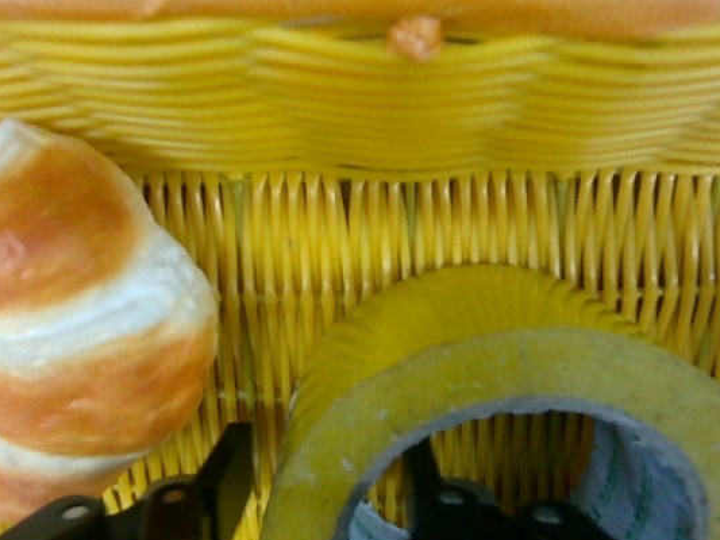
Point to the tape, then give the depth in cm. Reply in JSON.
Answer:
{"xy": [503, 365], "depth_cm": 10.0}

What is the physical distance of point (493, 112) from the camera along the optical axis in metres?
0.110

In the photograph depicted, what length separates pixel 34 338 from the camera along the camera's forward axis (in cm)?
9.9

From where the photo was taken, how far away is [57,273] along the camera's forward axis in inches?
3.90

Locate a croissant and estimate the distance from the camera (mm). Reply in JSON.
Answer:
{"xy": [50, 324], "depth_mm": 99}

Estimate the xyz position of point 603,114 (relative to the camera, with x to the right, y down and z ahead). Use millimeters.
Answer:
(52, -33, 111)

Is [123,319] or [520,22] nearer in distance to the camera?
[520,22]

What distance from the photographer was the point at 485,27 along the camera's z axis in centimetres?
8.6

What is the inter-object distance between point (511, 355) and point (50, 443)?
3.69 inches

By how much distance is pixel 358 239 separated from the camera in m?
0.146

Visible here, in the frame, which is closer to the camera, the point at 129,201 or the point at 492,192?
the point at 129,201

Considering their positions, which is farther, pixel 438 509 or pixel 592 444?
pixel 592 444

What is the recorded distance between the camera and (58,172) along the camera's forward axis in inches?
4.06

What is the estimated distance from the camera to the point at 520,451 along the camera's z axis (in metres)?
0.162

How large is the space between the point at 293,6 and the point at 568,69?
0.050 meters

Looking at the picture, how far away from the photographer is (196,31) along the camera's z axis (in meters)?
0.085

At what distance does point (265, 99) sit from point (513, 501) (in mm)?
142

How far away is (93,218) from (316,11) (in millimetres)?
60

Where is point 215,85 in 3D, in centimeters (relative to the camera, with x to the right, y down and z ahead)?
(-2.8, -3.5, 10.0)
